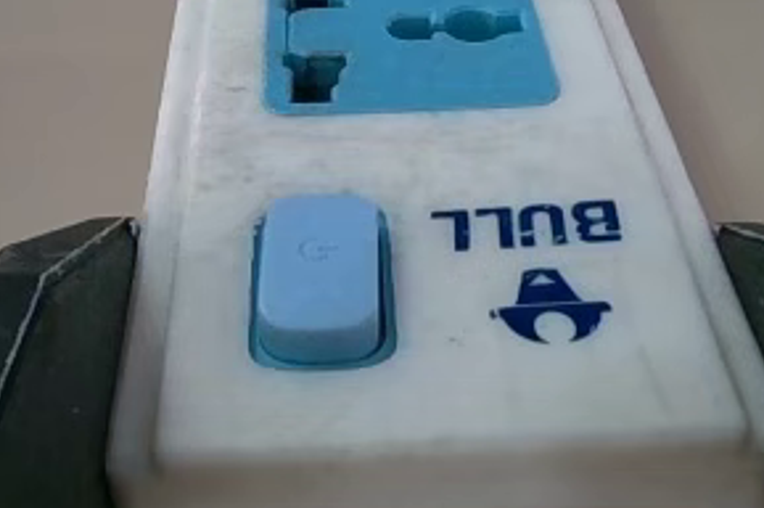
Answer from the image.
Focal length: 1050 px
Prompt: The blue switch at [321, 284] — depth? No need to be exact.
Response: around 9 cm

